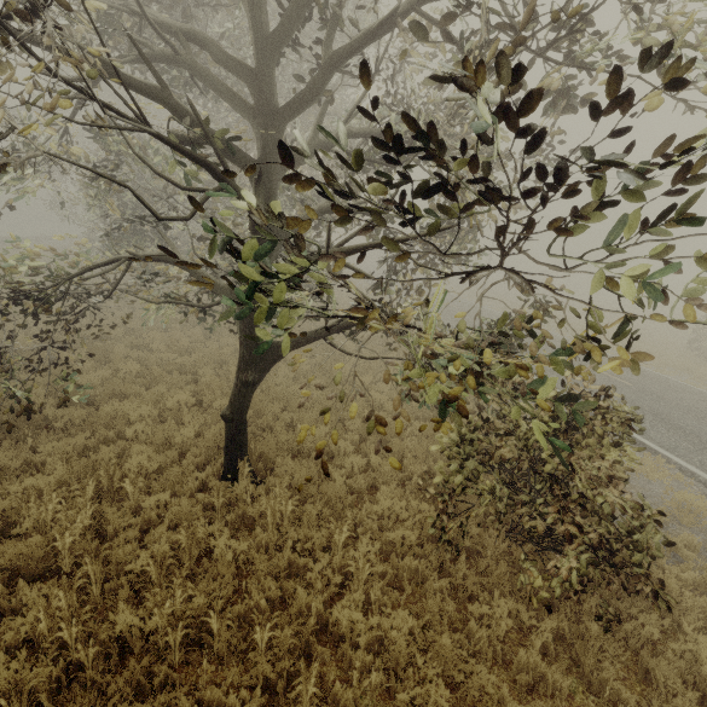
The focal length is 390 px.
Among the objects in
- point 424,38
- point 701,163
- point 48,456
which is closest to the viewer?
point 701,163

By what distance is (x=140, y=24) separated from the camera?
6.57m

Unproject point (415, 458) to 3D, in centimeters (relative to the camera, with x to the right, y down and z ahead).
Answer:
(144, 244, 898)

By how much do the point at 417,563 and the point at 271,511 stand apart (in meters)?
2.34

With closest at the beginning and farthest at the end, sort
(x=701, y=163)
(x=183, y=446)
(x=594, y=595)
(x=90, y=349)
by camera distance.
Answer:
(x=701, y=163), (x=594, y=595), (x=183, y=446), (x=90, y=349)

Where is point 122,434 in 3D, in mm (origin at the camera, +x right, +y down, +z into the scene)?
(-4888, 1717, 8365)

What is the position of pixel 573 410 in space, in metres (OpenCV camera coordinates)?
(1.57, 0.40, 2.72)

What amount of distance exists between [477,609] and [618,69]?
19.4ft

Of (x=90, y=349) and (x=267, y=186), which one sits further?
(x=90, y=349)

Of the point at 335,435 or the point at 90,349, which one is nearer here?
the point at 335,435

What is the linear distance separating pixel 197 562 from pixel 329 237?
5.00m

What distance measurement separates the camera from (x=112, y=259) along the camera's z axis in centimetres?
675

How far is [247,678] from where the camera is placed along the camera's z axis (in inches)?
165

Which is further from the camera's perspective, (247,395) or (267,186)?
(247,395)

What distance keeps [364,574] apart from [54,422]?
7.60 meters

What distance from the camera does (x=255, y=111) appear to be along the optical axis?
231 inches

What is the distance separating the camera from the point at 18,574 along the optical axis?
17.5 ft

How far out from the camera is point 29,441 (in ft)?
24.8

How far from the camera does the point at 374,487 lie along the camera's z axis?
784 cm

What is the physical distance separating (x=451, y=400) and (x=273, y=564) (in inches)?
167

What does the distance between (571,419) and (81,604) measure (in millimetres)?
6856

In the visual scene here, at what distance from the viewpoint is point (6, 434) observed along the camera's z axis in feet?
25.3

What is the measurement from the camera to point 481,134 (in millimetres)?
2053
